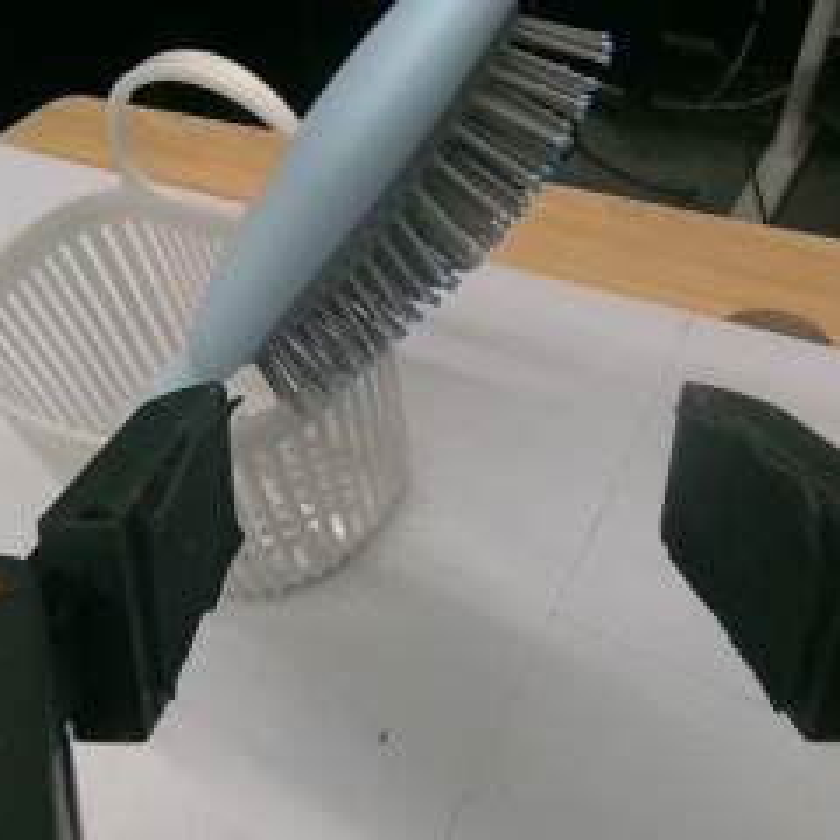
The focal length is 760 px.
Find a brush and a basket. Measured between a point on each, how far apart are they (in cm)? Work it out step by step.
Brush: at (425, 148), depth ≈ 12.7 cm
Basket: at (78, 302), depth ≈ 27.6 cm
Difference across the image ≈ 11.9 cm
Depth difference = 27.6 − 12.7 = 14.9 cm
Total distance = √(difference across the image² + depth difference²) = √(11.9² + 14.9²) = 19.1 cm
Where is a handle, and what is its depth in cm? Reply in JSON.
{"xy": [197, 68], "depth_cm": 20.8}
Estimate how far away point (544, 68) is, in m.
0.130
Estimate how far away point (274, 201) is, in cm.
14.3
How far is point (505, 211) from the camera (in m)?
0.133
